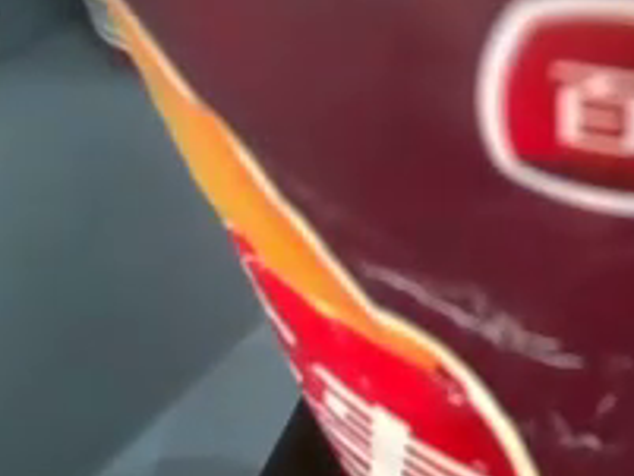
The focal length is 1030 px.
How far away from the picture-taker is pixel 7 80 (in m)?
0.385

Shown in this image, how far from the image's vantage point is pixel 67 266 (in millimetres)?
322

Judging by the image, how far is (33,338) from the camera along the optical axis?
30.5 centimetres

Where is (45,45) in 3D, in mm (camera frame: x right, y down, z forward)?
(-92, -68, 399)

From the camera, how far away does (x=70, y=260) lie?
32.4 cm

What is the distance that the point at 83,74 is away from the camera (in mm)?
384

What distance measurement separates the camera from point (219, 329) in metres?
0.301

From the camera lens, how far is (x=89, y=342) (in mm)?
302

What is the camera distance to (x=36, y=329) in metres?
0.307

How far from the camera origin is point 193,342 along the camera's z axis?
0.979 feet
